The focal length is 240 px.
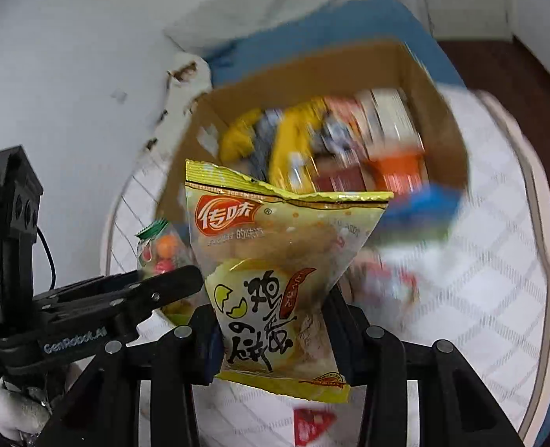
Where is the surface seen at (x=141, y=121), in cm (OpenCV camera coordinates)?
(-79.7, -60.5, 118.6)

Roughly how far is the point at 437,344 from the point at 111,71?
1.640 meters

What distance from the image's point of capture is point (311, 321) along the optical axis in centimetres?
9.6

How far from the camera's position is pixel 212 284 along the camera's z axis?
0.082 meters

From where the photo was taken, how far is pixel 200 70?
4.170 ft

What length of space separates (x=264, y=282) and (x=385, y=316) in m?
0.212

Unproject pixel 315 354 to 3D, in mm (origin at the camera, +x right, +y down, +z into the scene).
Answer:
(19, 60, 99)

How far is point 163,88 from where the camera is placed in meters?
1.319

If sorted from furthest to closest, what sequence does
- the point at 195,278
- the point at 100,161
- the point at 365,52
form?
the point at 100,161 > the point at 365,52 > the point at 195,278

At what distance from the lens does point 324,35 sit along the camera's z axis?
3.195 ft

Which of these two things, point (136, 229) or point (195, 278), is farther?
point (136, 229)

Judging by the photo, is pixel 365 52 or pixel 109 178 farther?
pixel 109 178

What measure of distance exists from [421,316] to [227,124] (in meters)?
0.448

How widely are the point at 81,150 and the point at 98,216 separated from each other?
343mm

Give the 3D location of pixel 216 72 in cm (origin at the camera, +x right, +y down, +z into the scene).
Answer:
(-38.5, -98.8, 132.4)

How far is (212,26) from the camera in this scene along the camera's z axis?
125.3 cm

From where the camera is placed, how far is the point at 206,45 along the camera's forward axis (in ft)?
4.610

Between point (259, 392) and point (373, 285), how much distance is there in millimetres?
215

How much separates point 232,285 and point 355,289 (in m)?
0.213

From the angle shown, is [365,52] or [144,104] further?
[144,104]

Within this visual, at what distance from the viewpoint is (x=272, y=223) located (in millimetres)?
83

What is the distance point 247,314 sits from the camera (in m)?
0.085

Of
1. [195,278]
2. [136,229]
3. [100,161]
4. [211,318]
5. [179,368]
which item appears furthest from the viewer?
[100,161]
